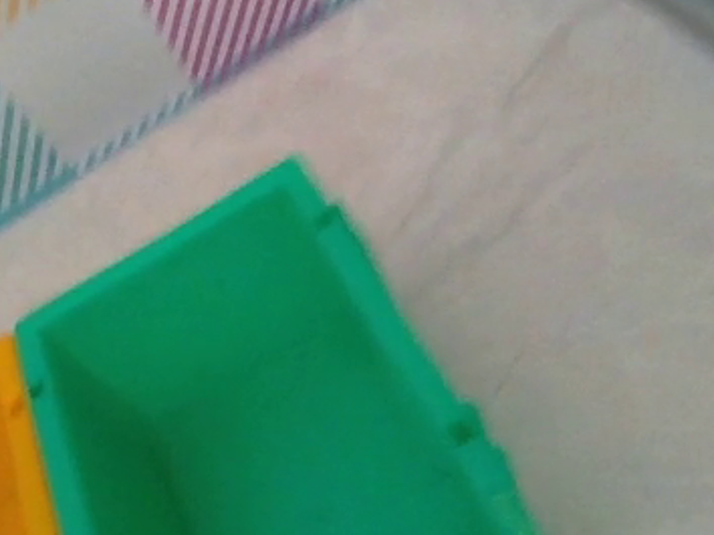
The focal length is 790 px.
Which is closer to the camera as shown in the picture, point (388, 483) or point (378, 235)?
point (388, 483)

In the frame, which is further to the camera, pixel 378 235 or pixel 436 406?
pixel 378 235

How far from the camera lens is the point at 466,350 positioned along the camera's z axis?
0.309 m

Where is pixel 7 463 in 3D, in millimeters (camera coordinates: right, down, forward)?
(-144, 80, 311)

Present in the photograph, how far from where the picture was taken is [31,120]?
0.441 meters

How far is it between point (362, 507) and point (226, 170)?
19.9 centimetres

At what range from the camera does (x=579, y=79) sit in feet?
1.217

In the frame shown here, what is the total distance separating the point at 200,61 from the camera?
0.466 meters

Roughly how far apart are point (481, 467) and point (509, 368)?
0.104 m

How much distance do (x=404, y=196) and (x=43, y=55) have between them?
0.211 metres

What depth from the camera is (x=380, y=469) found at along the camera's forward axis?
0.953 feet

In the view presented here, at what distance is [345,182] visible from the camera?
1.248 feet

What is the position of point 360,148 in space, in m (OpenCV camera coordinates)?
(0.001, -0.056, 0.391)

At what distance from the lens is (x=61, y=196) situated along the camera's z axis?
442 millimetres

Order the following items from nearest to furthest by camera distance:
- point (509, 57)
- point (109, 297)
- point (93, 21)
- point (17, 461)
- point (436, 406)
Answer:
point (436, 406)
point (17, 461)
point (109, 297)
point (509, 57)
point (93, 21)

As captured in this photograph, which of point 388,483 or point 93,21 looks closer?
point 388,483

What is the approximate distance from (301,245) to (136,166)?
179mm

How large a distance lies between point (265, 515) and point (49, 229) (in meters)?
0.225

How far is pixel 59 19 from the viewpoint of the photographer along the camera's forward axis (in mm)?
414

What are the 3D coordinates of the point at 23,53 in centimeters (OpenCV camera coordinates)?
(-17.4, -11.1, 41.6)

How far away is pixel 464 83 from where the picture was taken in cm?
39.2

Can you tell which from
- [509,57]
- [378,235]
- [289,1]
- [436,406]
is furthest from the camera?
[289,1]

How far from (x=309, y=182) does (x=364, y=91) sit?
152 millimetres
